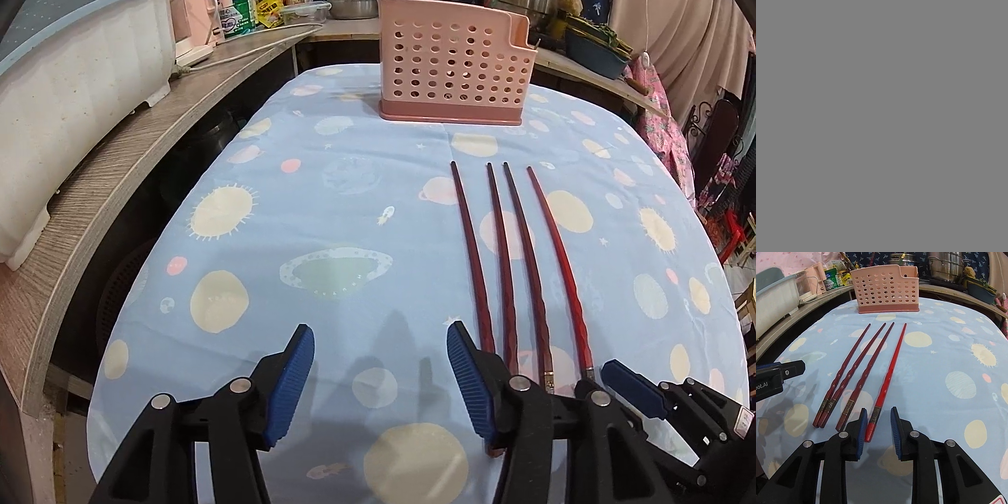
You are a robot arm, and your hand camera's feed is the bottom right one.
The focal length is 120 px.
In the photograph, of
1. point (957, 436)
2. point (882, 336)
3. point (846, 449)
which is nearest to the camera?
point (846, 449)

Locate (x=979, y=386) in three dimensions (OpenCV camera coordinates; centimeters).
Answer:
(13.9, 1.0, 13.0)

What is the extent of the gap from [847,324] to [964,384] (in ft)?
0.95

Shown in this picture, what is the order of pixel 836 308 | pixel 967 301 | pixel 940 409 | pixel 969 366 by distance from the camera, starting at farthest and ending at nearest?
pixel 967 301, pixel 836 308, pixel 969 366, pixel 940 409

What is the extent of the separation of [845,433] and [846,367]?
4.78 inches

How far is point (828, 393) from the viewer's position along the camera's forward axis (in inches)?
5.91

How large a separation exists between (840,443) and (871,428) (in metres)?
0.05

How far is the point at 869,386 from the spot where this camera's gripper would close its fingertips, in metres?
0.04

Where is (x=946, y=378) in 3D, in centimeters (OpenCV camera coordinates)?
(8.7, 0.0, 14.6)

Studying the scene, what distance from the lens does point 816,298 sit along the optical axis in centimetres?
46.6

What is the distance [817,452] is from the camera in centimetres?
6.0

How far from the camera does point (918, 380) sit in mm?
150

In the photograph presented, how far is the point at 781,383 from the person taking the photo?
0.232ft

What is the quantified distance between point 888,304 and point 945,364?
0.795 ft

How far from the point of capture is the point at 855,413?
0.431 feet

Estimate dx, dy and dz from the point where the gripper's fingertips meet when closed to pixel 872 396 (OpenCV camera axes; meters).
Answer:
(-0.009, -0.019, 0.016)

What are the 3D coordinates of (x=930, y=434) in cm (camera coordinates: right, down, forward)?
(5.0, 5.7, 10.6)

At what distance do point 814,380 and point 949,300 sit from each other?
80.2 centimetres

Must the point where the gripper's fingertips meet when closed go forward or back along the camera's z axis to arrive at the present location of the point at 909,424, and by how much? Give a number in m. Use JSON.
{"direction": "back", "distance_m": 0.039}

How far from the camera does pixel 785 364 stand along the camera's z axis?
0.10 metres

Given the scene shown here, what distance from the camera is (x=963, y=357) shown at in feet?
0.55

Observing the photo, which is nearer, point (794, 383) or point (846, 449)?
point (846, 449)

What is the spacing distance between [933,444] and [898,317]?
11.05 inches

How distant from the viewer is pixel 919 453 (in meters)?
0.06

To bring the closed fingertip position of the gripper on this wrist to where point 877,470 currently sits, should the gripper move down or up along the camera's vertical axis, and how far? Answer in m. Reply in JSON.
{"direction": "down", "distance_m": 0.047}

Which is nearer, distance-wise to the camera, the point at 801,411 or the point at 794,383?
the point at 801,411

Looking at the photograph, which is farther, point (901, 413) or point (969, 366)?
point (969, 366)
